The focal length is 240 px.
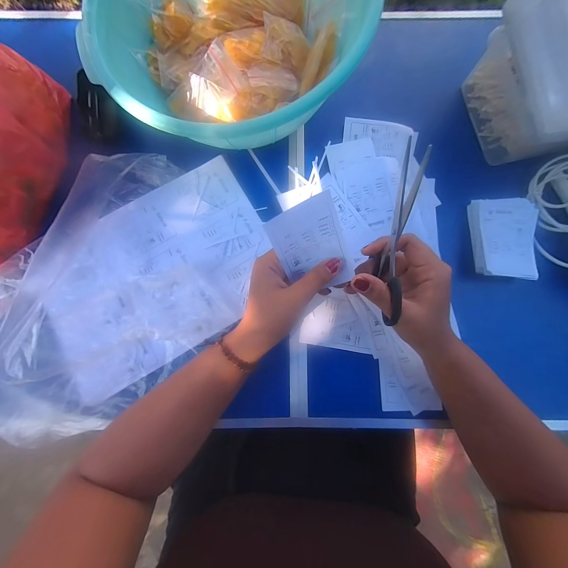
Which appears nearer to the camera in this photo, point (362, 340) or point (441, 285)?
point (441, 285)

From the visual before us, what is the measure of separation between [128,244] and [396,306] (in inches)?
13.11

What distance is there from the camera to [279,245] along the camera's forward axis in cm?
23.1

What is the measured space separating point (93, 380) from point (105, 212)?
21.0 centimetres

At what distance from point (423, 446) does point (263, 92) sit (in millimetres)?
1191

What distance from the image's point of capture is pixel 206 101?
0.958 ft

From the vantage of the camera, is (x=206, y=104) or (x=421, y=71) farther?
(x=421, y=71)

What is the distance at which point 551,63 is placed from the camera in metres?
0.249

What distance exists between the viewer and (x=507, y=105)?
0.317m

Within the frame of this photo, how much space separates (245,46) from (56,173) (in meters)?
0.293

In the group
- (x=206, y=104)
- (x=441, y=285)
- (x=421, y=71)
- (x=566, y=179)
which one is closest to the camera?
(x=441, y=285)

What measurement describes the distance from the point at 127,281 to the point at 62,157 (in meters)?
0.199

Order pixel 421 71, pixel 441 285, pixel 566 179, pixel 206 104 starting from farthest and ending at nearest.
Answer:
pixel 421 71
pixel 566 179
pixel 206 104
pixel 441 285

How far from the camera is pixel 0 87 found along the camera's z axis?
10.78 inches

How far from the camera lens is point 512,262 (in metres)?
0.311

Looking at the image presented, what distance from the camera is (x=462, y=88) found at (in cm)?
36.1

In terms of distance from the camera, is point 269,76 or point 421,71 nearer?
point 269,76

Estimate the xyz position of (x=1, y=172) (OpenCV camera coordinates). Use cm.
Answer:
(-31.6, -12.5, 27.3)

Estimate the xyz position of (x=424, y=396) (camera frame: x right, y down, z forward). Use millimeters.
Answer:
(172, 138, 298)

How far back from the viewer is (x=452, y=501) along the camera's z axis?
834mm

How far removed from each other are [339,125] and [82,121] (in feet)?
1.179

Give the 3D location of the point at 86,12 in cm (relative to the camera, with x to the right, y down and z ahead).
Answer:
(-20.6, -28.3, 25.5)

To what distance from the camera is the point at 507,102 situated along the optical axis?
0.318 metres
